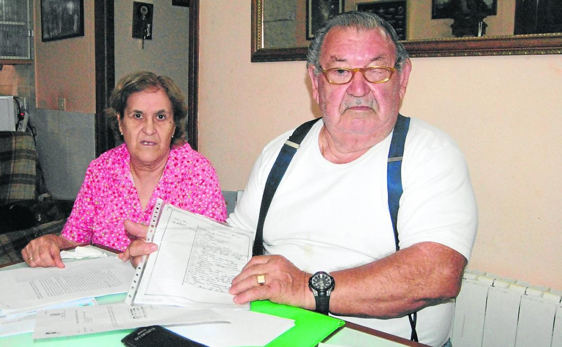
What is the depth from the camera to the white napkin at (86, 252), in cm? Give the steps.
Opposite edges: (60, 255), (105, 252)
Physical size parallel to the image plane ≈ 13.5 cm
Apparent size = √((105 - 60)² + (255 - 252)²) = 45 px
Focal length ≈ 480 px
Depth = focal length · physical size / apparent size = 480 · 13.5 / 45 = 144.0 cm
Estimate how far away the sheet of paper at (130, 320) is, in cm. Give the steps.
Opposite edges: (33, 334), (224, 317)
Physical size parallel to the image plane ≈ 38.3 cm
Apparent size = √((224 - 33)² + (334 - 317)²) = 192 px
Depth = focal length · physical size / apparent size = 480 · 38.3 / 192 = 95.8 cm
